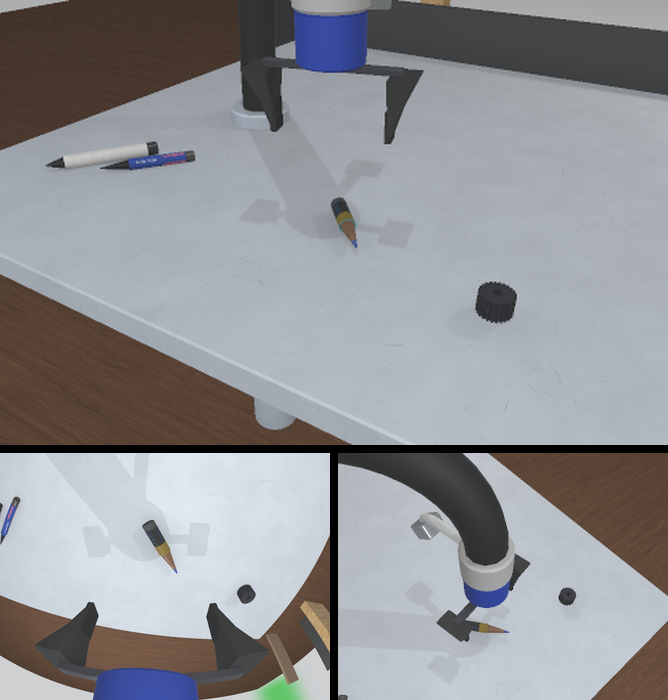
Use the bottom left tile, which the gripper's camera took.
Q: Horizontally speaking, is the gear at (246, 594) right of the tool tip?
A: Yes.
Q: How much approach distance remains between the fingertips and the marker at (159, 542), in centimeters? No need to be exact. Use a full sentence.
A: Along where the gripper points, the separation between its tips and the marker at (159, 542) is 10 centimeters.
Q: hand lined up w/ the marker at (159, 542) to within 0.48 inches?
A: No.
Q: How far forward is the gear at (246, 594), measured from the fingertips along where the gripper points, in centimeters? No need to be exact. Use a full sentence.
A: To be level with the gear at (246, 594), the gripper must still advance 10 centimeters.
